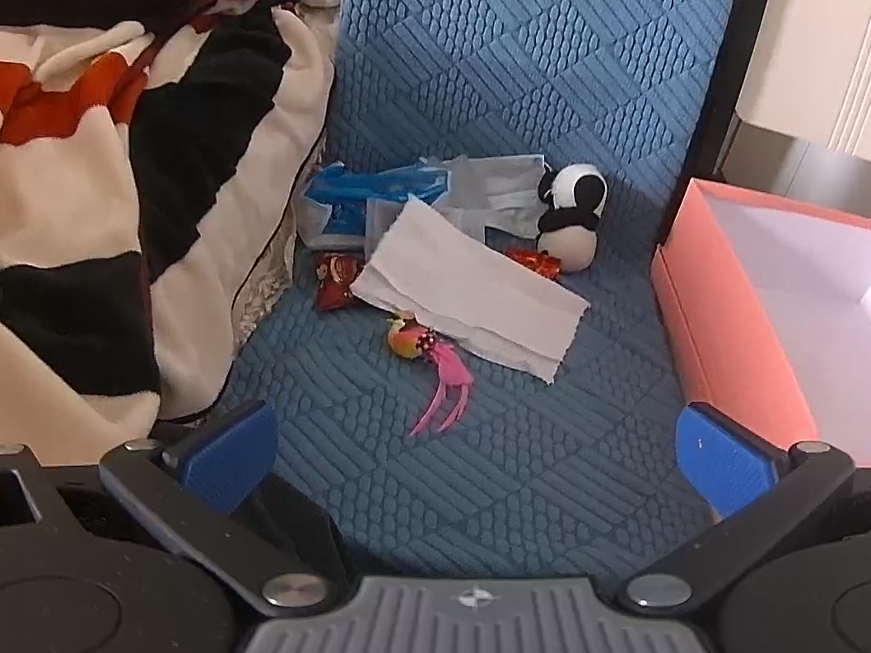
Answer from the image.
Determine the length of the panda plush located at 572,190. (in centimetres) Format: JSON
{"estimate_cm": 10.3}

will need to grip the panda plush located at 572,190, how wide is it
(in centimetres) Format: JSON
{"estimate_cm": 5.8}

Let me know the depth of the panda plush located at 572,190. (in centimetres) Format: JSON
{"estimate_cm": 57.1}

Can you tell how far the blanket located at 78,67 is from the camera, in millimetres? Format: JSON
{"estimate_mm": 369}

